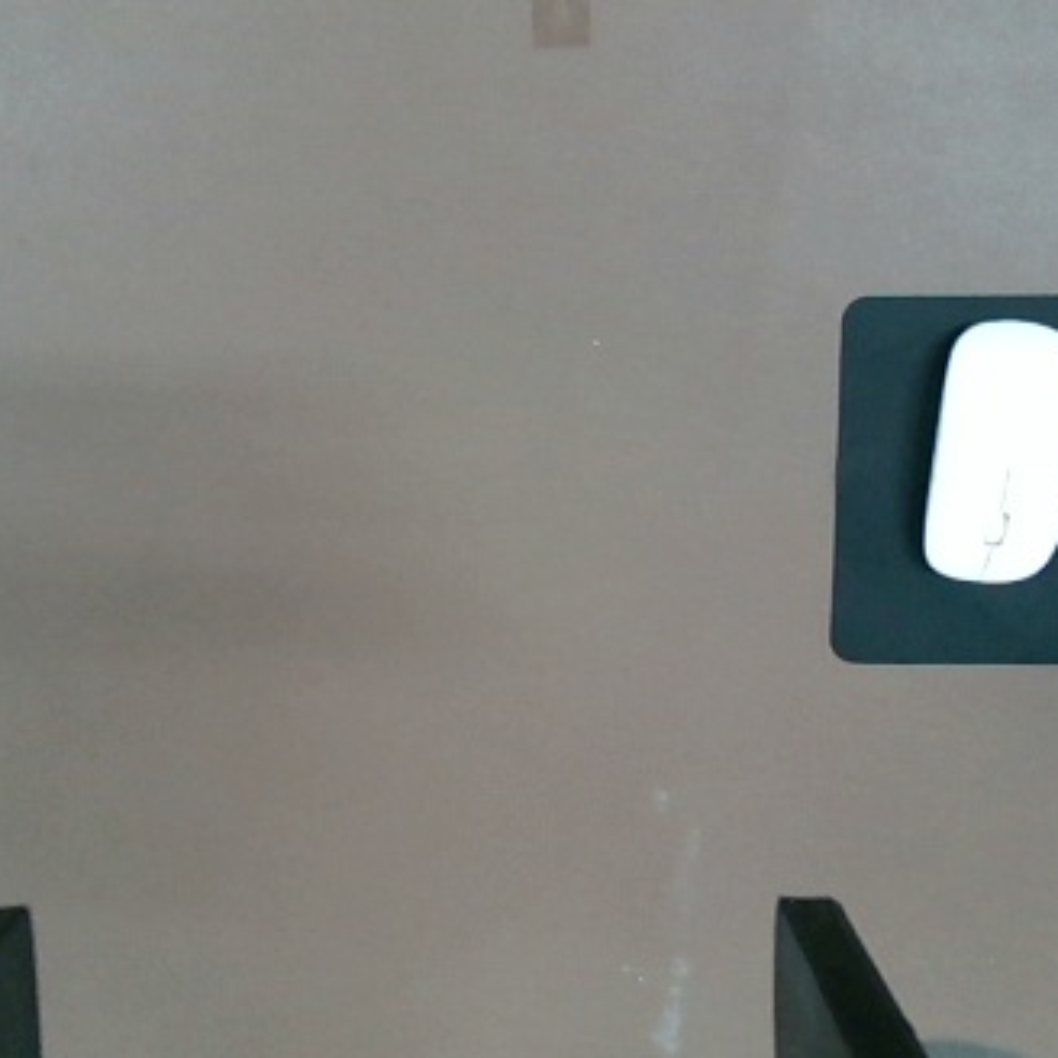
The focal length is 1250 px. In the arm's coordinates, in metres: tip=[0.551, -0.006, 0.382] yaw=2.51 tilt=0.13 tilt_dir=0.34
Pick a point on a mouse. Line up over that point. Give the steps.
Mouse: at (1008, 446)
Spot straight below the gripper: (532, 420)
Offset right in the image ≈ 0.198 m
Offset up in the image ≈ -0.010 m
Image right, in the arm's axes = (cos(yaw), sin(yaw)) = (cos(2.51), sin(2.51)) = (-0.807, 0.590)
Image up, in the arm's axes = (-sin(yaw), cos(yaw)) = (-0.590, -0.807)
Move = offset right × image right + offset up × image up = 0.198 × (-0.807, 0.590) + (-0.010) × (-0.590, -0.807) = (-0.154, 0.125) m
Goal = tip + move = (0.551, -0.006) + (-0.154, 0.125) = (0.397, 0.119) m
Distance to move = √((-0.154)² + 0.125²) = 0.198 m
Already lined up (within 0.02 m)? 0.198 ≥ 0.02, so no
